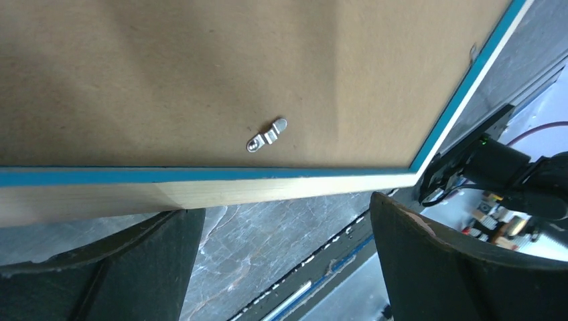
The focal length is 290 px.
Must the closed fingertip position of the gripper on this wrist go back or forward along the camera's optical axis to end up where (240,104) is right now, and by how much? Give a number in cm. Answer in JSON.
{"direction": "back", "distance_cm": 2.4}

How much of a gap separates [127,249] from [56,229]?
0.059m

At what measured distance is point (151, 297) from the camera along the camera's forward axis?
0.092m

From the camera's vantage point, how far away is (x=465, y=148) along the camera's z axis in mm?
369

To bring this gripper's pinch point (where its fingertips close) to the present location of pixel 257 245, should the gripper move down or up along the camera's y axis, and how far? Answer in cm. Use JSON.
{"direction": "down", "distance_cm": 4.2}

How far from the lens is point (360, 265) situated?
384 millimetres

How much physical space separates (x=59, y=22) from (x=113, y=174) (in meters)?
0.050

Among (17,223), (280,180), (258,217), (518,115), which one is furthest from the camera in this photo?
(518,115)

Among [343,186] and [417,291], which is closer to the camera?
[417,291]

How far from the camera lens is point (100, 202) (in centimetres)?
10.2

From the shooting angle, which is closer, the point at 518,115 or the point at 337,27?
the point at 337,27

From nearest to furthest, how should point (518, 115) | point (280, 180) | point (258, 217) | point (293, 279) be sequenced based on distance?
point (280, 180), point (258, 217), point (293, 279), point (518, 115)

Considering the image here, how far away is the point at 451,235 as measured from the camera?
0.089 meters

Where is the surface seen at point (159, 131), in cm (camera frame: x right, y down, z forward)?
(-4.9, -1.1, 10.9)

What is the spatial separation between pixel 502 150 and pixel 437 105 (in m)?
0.184

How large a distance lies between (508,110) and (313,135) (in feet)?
1.280

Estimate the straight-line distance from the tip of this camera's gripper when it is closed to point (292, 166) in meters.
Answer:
0.026

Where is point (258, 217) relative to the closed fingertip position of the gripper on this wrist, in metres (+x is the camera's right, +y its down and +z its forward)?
(-0.018, 0.018, 0.042)

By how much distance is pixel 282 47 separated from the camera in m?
0.123

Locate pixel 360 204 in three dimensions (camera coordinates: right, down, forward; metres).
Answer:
(0.071, 0.043, 0.285)

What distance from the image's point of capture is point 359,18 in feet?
0.461

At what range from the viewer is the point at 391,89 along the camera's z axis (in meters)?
0.193

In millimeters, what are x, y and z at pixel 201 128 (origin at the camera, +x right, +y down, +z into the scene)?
(-36, -14, 120)

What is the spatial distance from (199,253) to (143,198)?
0.076 m

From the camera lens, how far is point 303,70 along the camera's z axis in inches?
5.37

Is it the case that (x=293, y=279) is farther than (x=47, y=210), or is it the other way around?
(x=293, y=279)

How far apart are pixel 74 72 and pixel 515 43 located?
391 millimetres
